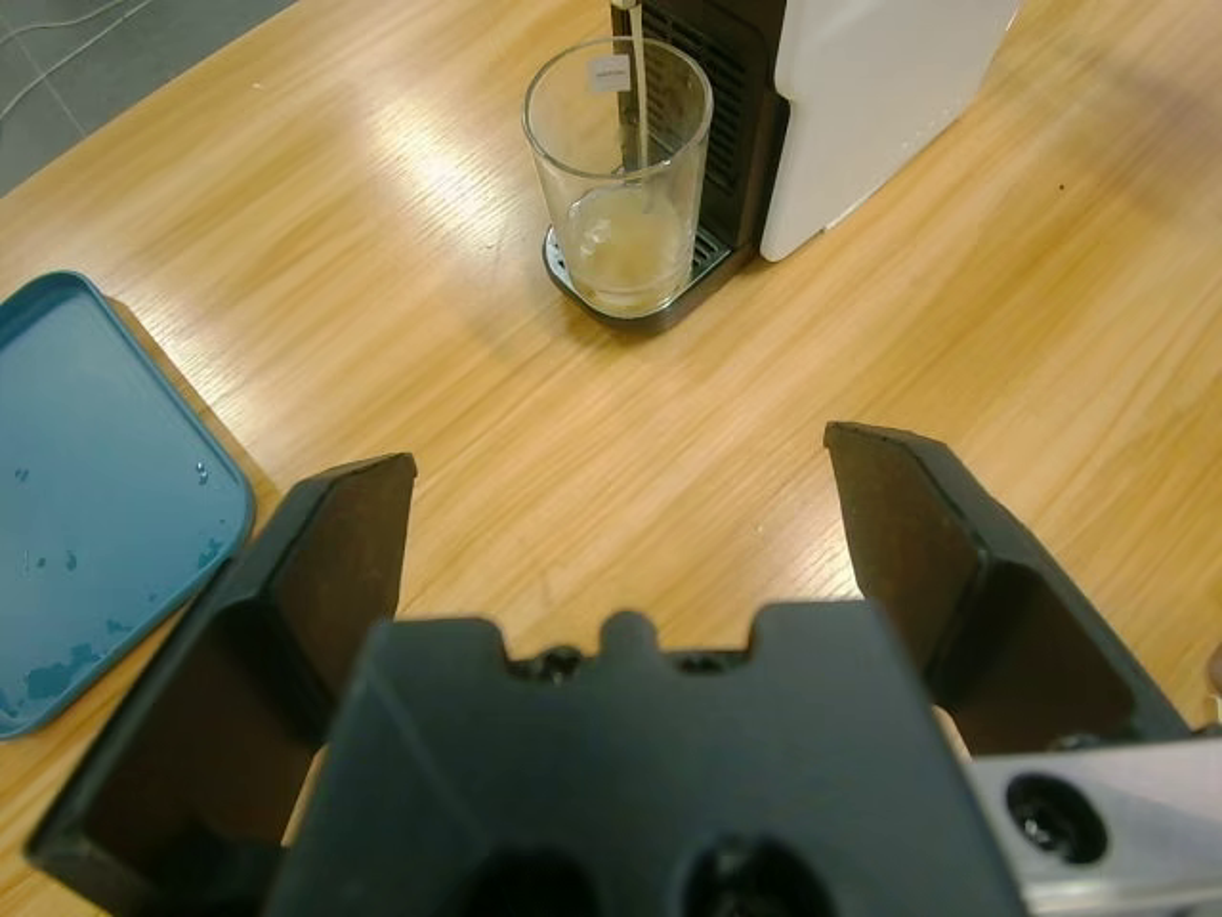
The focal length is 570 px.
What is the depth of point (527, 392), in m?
0.30
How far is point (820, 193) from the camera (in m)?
0.28
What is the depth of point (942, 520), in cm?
8.4
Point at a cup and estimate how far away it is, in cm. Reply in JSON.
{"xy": [617, 138], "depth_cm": 26.2}
